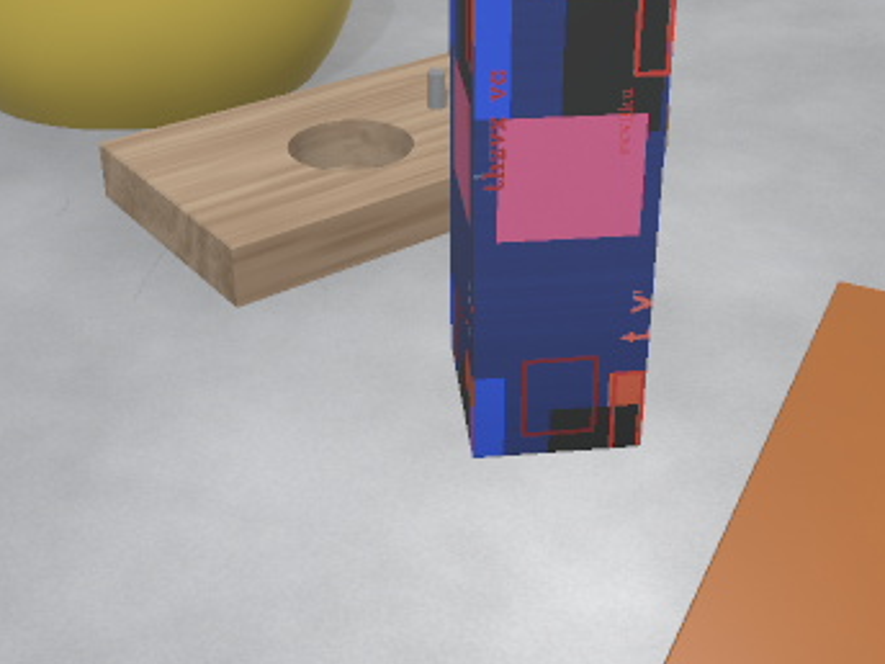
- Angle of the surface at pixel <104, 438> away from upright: 90 deg
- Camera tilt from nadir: 58 deg
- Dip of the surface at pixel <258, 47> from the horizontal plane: 74 deg
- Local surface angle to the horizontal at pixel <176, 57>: 76 deg
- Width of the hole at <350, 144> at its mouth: 3 centimeters
